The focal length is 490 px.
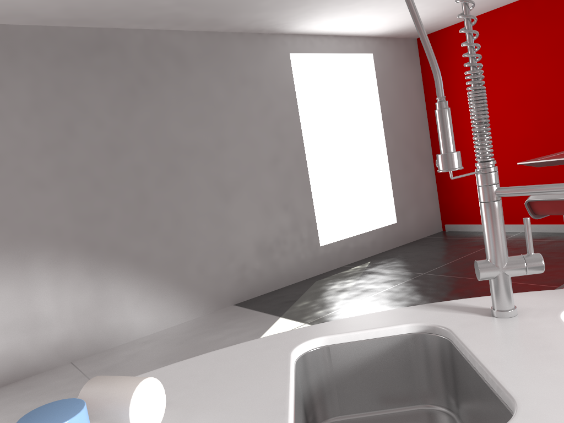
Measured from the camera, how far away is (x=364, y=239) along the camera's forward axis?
5.79m

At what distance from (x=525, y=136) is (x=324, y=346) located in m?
5.40

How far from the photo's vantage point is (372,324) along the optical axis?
1058mm

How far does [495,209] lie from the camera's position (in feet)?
3.11

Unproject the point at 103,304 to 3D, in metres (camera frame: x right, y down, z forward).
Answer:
(-1.45, 0.76, 3.98)

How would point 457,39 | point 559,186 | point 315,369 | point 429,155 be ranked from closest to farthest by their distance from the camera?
point 559,186
point 315,369
point 457,39
point 429,155

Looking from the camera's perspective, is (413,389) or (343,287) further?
(343,287)

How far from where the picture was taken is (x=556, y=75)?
519 centimetres

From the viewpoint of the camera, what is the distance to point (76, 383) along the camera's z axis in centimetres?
338

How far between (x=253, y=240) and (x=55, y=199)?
186 centimetres

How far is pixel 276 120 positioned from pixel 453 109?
2.55 metres

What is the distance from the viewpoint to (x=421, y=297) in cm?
398

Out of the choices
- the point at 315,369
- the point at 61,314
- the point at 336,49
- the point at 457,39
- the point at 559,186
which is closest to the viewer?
the point at 559,186

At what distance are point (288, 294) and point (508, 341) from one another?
12.9ft

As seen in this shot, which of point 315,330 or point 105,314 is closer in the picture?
point 315,330

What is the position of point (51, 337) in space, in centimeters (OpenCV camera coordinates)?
(-176, 96, 374)

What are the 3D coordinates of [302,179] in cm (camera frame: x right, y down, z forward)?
(22, -35, 524)

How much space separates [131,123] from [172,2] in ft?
3.42

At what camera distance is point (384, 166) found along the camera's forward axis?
6130 millimetres

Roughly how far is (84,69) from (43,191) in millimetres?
1037

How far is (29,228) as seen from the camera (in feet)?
12.0

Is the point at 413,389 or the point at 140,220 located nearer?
the point at 413,389

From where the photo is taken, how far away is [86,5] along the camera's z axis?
11.5 ft
